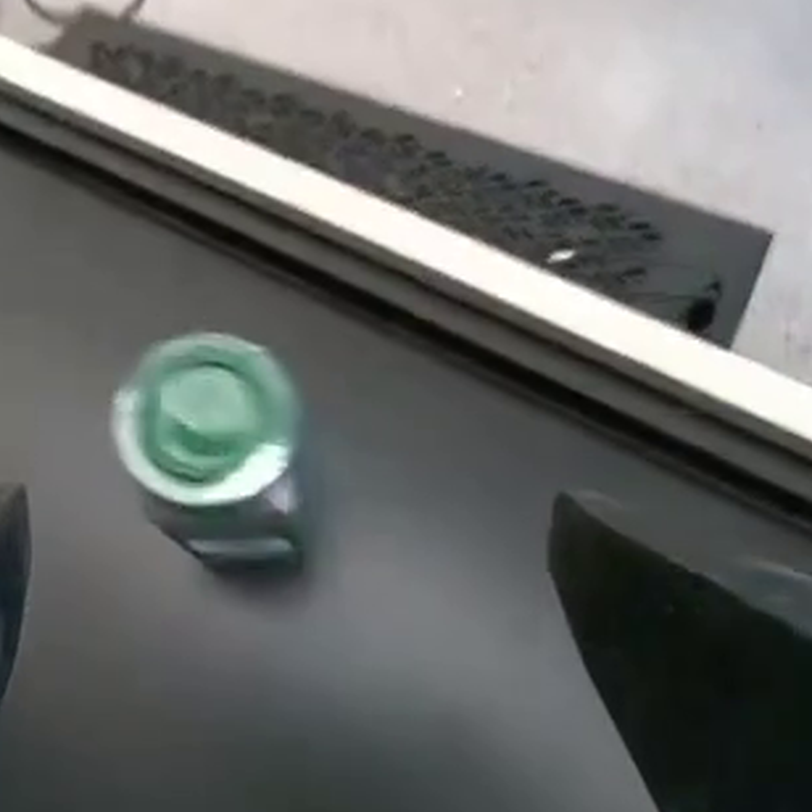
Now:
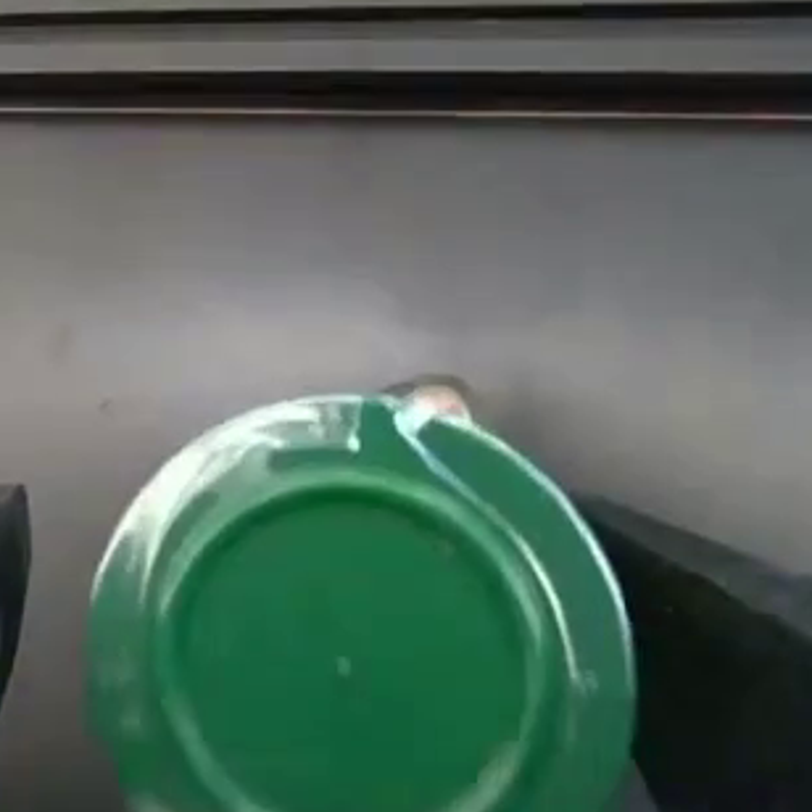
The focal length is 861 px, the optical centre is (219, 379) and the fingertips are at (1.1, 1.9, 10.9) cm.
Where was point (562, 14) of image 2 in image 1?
[449, 300]
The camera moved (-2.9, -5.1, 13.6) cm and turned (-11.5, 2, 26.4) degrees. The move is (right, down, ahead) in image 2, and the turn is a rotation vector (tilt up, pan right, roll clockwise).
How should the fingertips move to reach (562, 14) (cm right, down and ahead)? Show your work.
In image 1: (449, 300)
Lens distortion: small
Corrected for the turn = (449, 300) rotated by (11.5, -2, -26.4) degrees = (327, 34)
Disparity in x = 327 - 562 = -235 px
Pixels from centre = 327 - 219 = 108 px
Depth = (focal length * move right - pixels from centre * move ahead) / disparity = (861 * (-2.9) - 108 * 13.6) / (-235) = (-2496.9 - 1468.8) / (-235) = -3965.7 / (-235) = 16.9 cm
Right of the camera = (x - centre x) * depth / focal length = (562 - 219) * 16.9 / 861 = 6.7 cm
Down from the camera = (y - centre y) * depth / focal length = (14 - 379) * 16.9 / 861 = -7.2 cm
From the fingertips = (right, down, depth) - fingertips = (6.7, -7.2, 16.9) - (1.1, 1.9, 10.9) = (5.6, -9.1, 6.0) cm
Between the fingers? no
